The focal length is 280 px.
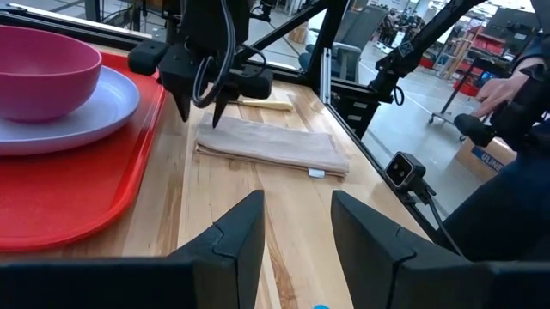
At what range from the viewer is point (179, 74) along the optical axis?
1.011 feet

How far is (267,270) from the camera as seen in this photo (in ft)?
0.86

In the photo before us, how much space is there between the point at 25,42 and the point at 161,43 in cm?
16.2

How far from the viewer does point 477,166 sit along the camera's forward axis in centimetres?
271.2

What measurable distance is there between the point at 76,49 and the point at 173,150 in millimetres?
186

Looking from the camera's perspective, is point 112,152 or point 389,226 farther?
point 112,152

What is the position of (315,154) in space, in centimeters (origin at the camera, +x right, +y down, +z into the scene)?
(6.2, -0.5, 44.7)

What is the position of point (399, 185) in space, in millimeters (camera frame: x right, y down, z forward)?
(188, 45, 427)

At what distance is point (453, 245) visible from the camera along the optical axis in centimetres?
35.7

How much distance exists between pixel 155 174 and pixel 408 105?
4574 mm

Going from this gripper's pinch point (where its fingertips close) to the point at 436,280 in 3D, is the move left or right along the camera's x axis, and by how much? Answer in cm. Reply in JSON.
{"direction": "right", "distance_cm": 1.8}

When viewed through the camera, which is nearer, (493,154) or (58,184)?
(58,184)

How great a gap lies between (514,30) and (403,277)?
499.6 centimetres

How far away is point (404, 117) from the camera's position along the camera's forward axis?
3.71 m

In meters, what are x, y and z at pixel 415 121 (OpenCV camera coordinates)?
(1.832, -0.470, 3.666)

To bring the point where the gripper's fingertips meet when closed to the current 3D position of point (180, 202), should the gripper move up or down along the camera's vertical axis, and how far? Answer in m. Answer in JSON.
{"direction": "down", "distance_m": 0.030}

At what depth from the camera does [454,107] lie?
14.133 ft

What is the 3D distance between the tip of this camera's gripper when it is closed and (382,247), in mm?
46

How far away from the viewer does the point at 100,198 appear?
0.896 ft

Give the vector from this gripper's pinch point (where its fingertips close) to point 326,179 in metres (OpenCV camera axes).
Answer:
(0.065, 0.015, 0.310)

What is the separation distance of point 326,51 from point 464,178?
2.52 meters

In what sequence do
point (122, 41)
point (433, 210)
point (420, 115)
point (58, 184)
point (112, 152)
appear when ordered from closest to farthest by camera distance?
point (58, 184)
point (112, 152)
point (433, 210)
point (122, 41)
point (420, 115)

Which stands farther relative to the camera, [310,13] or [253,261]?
[310,13]

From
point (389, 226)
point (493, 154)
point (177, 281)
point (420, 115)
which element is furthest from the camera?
point (420, 115)

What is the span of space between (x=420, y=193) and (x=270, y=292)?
276mm

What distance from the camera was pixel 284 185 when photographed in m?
0.38

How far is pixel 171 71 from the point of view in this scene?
12.10 inches
